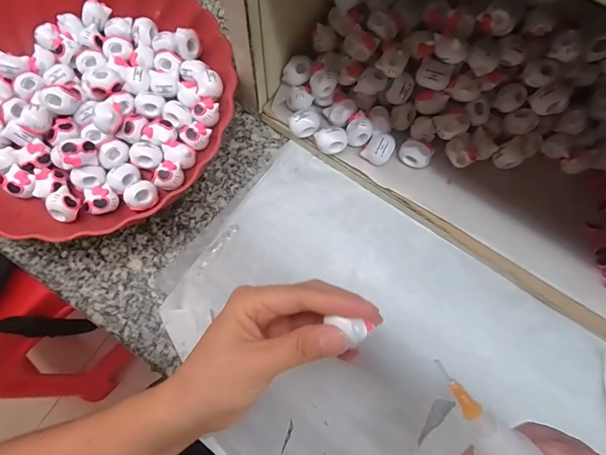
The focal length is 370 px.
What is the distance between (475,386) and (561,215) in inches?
6.11

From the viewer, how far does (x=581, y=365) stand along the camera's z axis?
0.287 metres

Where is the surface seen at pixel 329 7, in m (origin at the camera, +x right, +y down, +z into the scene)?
(0.021, -0.175, 0.297)

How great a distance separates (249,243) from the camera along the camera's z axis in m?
0.305

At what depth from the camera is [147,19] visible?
0.342 meters

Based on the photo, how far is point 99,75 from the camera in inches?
12.04

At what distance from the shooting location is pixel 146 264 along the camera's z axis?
11.93 inches

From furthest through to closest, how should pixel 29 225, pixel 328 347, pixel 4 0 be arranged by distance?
pixel 4 0 > pixel 29 225 > pixel 328 347

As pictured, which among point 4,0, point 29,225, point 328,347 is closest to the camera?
point 328,347

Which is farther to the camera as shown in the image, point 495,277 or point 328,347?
point 495,277

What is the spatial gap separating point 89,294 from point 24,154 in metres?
0.127

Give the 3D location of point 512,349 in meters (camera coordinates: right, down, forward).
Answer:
(0.159, 0.092, 0.284)

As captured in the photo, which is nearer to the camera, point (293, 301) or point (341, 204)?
point (293, 301)

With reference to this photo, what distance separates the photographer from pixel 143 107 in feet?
1.055

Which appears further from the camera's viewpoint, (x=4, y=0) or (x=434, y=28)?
(x=4, y=0)

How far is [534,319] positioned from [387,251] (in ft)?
0.406

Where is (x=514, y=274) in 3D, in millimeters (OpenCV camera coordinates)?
(165, 37, 291)

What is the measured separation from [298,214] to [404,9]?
18.2 centimetres

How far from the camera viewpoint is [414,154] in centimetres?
30.1

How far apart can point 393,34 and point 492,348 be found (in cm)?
25.2

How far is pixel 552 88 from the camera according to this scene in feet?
0.917

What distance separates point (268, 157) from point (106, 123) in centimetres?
13.3

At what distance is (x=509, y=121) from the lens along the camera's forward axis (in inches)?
11.99
